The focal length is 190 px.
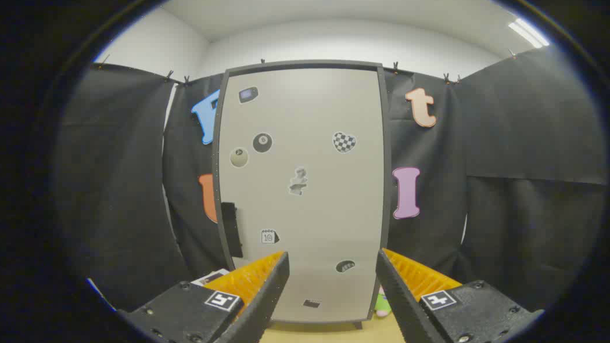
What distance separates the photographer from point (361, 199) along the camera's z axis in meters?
0.35

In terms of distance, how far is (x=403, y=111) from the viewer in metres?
0.86

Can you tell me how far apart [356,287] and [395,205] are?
59.9 centimetres

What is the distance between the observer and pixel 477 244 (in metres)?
0.62

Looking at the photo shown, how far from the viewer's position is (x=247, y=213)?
1.223 feet

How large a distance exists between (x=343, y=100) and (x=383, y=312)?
781 mm

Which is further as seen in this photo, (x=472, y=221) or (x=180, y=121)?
(x=180, y=121)

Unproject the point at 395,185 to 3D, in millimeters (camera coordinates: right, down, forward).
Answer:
(441, 73, 850)

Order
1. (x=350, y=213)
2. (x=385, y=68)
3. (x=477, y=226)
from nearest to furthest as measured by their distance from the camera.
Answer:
1. (x=350, y=213)
2. (x=477, y=226)
3. (x=385, y=68)

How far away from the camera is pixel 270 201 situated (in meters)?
0.37

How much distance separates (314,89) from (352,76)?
0.09 metres

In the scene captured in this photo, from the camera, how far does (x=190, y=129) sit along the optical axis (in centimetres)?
95.2

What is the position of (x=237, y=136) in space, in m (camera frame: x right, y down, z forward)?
(-0.140, -0.084, 0.374)

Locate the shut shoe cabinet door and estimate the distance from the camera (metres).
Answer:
(302, 192), 0.359 metres

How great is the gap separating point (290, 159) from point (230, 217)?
7.56 inches

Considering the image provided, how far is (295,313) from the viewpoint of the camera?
1.253ft

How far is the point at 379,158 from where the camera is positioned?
0.34 m

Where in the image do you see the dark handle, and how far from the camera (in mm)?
(230,230), 378 mm

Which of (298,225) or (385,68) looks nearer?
(298,225)
